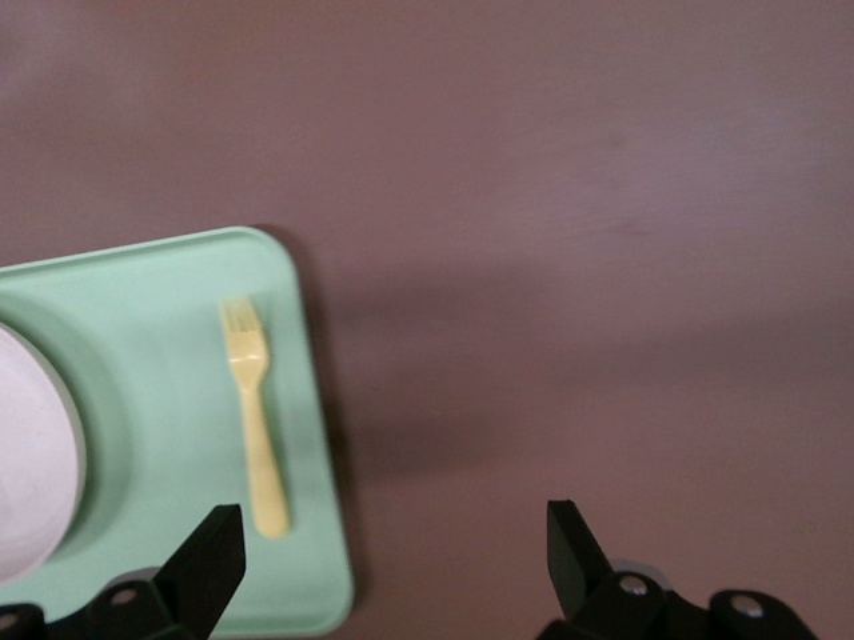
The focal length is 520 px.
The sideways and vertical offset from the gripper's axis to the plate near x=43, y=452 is 25.0 cm to the left and 5.0 cm down.
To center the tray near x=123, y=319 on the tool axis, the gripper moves 18.5 cm to the left and 4.2 cm up.
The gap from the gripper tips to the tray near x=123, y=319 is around 25.8 cm.
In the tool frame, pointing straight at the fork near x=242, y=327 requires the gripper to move up.
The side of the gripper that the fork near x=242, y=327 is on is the left.
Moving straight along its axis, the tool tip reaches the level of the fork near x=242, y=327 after 15.9 cm.
